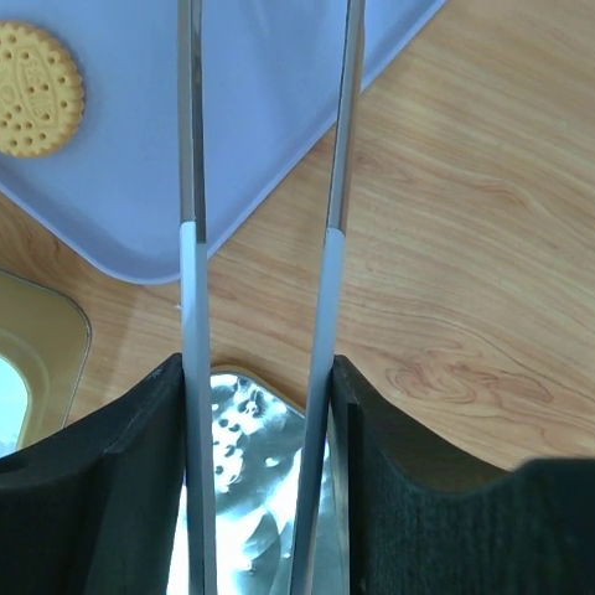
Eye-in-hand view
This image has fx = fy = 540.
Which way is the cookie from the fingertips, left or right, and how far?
Left by 0.094 m.
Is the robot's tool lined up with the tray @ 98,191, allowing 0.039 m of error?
No.
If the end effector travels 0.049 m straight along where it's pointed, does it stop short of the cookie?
Yes.
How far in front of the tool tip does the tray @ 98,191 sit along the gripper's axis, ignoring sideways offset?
About 0.094 m.
